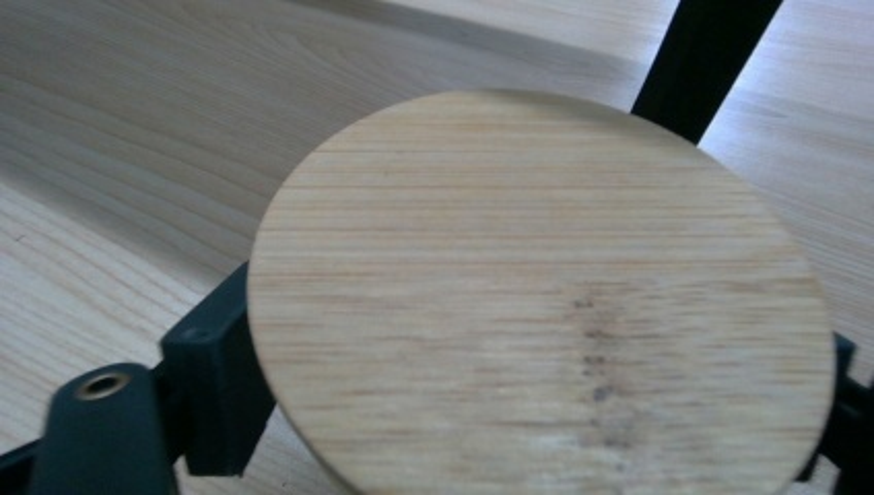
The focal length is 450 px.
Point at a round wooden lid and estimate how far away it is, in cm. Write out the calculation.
Pixel: (539, 314)
Opposite edges: (250, 292), (819, 292)
Size in pixels = 819 - 250 = 569 px
Real size: about 6.2 cm
Depth = focal length * real size / size in pixels = 450 * 6.2 / 569 = 4.9 cm
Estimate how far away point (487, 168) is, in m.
0.060
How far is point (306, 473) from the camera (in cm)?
11.3
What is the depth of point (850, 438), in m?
0.062
